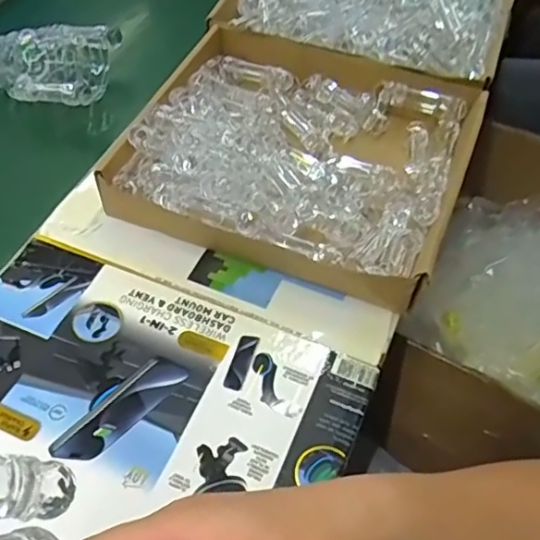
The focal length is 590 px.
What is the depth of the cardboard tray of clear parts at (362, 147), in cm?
58.4
